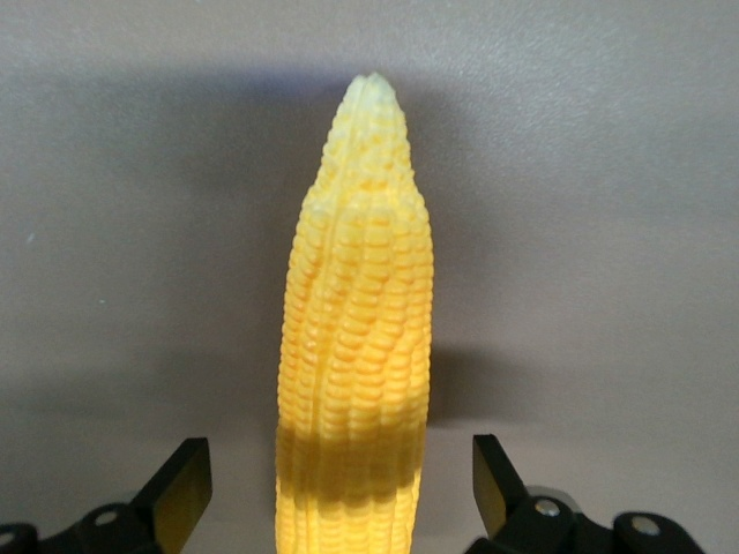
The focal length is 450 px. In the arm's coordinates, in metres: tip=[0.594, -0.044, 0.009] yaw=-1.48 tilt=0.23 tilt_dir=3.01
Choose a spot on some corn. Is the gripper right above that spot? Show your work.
Corn: at (356, 312)
Going straight down, the gripper lands at: (342, 441)
Gap right in the image ≈ 0.009 m
Gap up in the image ≈ 0.066 m
Image right, in the arm's axes = (cos(yaw), sin(yaw)) = (cos(-1.48), sin(-1.48)) = (0.091, -0.996)
Image up, in the arm's axes = (-sin(yaw), cos(yaw)) = (0.996, 0.091)
Move = gap right × image right + gap up × image up = 0.009 × (0.091, -0.996) + 0.066 × (0.996, 0.091) = (0.067, -0.003) m
New position = tip + move = (0.594, -0.044) + (0.067, -0.003) = (0.661, -0.047) m
Distance to move = √(0.067² + (-0.003)²) = 0.067 m
Lined up (within 0.02 m)? 0.067 ≥ 0.02, so no
